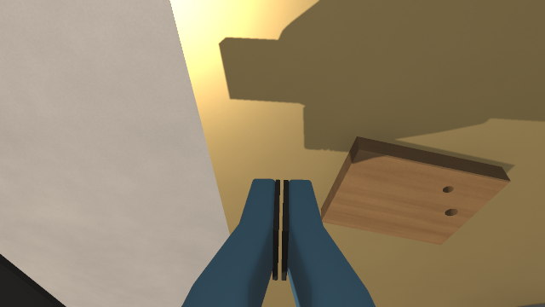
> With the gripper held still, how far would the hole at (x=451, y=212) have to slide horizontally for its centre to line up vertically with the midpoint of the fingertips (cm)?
7.8 centimetres
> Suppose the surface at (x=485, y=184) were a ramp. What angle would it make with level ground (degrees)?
0 degrees
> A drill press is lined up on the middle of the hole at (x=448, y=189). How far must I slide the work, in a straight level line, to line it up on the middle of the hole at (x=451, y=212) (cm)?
1.6 centimetres
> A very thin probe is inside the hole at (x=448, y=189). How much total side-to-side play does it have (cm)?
0.4 centimetres
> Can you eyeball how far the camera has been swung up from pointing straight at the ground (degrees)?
43 degrees
